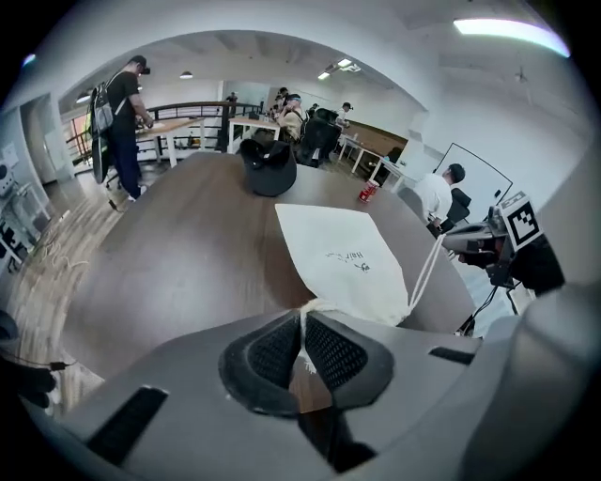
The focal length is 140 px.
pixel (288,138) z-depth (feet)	6.1
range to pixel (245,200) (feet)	1.2
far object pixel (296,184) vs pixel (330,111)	pixel (330,111)
